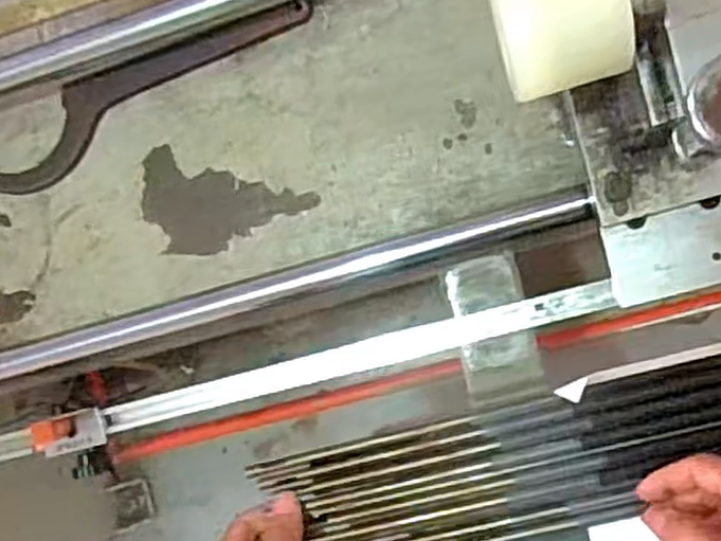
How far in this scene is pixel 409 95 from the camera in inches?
27.17

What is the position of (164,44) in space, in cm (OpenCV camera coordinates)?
(-16.5, -18.7, 72.0)

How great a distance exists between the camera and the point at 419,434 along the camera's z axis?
58.0cm

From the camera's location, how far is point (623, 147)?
56.3 centimetres

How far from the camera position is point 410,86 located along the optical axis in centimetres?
69.0

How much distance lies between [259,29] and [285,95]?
58 mm

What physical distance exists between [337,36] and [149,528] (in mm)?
1019

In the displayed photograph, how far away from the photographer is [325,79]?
698 millimetres

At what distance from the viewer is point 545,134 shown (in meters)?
0.67

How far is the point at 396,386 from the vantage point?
4.200ft

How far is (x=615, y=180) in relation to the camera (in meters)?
0.56

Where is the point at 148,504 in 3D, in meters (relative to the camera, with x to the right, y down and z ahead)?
(-0.368, 0.409, 1.393)

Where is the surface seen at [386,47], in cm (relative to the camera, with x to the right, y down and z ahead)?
(2.2, -18.0, 69.2)

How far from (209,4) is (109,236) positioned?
21.2 centimetres

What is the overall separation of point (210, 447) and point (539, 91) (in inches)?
43.01

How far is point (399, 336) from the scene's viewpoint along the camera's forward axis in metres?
0.75

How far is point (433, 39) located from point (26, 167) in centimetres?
36.5

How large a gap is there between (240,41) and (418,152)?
0.18m
